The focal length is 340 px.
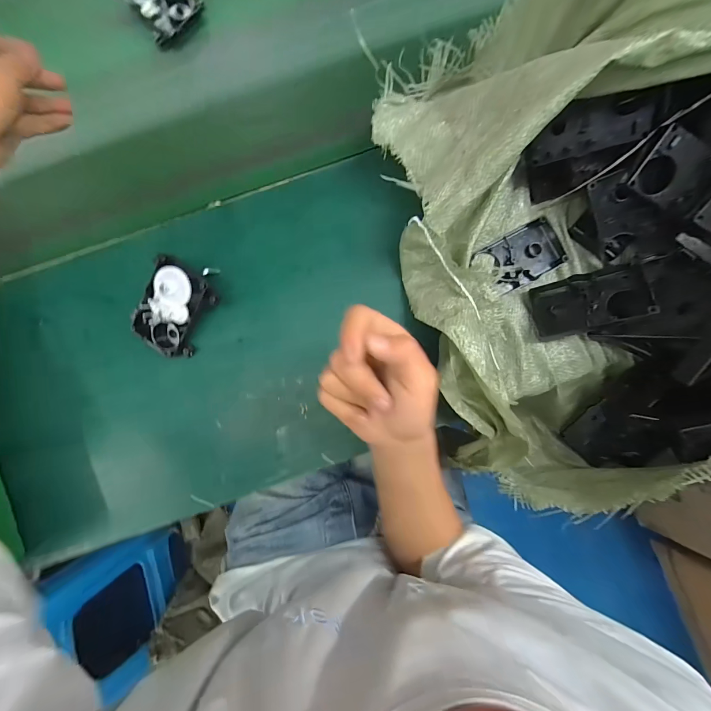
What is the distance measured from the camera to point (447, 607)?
26.0 cm

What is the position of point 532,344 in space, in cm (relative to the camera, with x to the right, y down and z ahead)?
(20.1, -1.3, 38.9)

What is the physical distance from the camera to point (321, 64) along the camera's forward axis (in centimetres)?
46.8

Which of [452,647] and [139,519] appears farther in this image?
[139,519]

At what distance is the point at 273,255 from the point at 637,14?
397mm

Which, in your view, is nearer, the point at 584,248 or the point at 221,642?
the point at 221,642

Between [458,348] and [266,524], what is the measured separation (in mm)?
357

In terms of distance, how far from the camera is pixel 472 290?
35.2cm

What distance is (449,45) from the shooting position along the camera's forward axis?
1.196 ft

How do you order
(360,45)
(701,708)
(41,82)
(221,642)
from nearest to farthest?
(701,708), (221,642), (41,82), (360,45)

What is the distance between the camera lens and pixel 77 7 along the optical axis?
16.82 inches

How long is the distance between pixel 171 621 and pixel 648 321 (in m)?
1.210

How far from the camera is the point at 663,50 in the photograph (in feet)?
0.840

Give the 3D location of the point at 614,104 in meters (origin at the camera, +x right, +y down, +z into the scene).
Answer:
(0.230, -0.223, 0.306)

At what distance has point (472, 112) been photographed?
0.326 meters

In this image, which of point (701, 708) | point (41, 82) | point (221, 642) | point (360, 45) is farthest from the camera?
point (360, 45)

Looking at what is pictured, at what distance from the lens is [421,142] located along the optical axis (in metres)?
0.351

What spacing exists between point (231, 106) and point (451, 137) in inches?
13.00

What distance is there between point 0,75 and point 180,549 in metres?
1.111

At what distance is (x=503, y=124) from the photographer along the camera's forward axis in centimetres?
29.5

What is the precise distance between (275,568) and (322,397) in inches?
12.69

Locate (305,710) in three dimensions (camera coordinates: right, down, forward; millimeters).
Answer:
(-27, 193, 187)

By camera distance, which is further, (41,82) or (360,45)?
(360,45)
